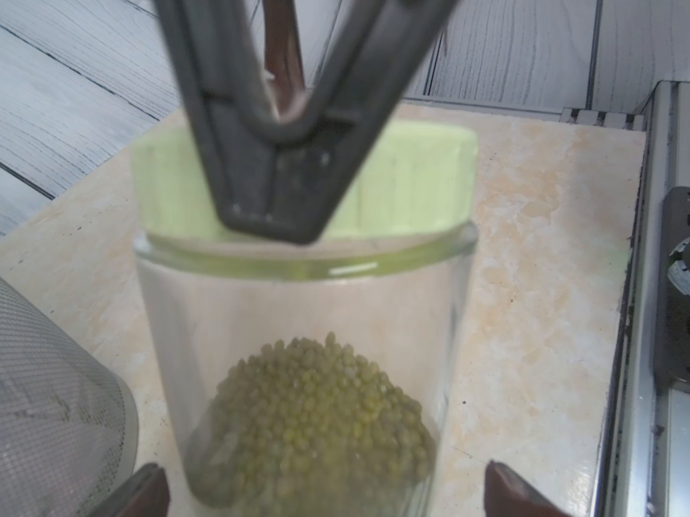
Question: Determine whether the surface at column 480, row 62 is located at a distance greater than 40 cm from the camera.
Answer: Yep

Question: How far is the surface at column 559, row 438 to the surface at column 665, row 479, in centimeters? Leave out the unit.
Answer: 5.5

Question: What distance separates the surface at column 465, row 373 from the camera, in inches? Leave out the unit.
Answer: 9.9

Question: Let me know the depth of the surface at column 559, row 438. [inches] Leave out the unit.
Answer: 8.7

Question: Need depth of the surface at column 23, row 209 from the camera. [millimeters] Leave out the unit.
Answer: 448

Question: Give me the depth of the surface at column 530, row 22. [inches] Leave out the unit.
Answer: 20.9

